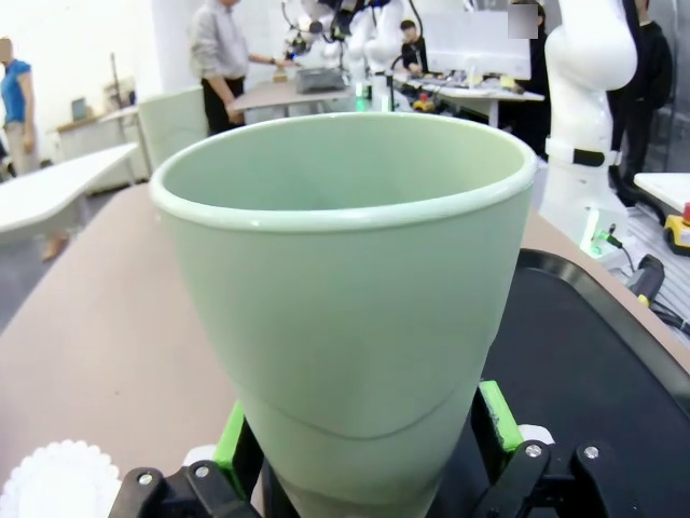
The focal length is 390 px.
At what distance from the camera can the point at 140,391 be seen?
0.231 metres

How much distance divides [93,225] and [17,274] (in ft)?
9.281

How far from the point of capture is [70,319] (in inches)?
11.85

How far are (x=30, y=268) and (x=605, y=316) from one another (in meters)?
3.433

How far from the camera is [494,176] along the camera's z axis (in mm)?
95

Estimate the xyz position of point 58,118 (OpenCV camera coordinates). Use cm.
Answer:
(-355.0, -183.2, 371.9)

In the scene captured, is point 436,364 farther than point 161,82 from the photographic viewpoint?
No

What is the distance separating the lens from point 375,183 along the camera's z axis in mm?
127

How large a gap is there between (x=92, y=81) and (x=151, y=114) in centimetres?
478.6

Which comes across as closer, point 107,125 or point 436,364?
point 436,364

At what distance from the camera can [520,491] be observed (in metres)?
0.074

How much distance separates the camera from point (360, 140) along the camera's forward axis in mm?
123

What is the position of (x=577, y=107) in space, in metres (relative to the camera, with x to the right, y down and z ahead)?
(0.364, -0.247, 0.503)

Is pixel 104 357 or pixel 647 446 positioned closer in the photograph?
pixel 647 446

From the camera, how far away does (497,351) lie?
0.241 m

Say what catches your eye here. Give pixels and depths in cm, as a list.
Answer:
- scalloped white coaster [59, 481]: 16.2 cm
- cup [343, 303]: 5.6 cm
- tan table [98, 325]: 29.4 cm

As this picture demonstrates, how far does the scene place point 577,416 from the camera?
0.187 meters

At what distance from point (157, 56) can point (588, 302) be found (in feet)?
12.165
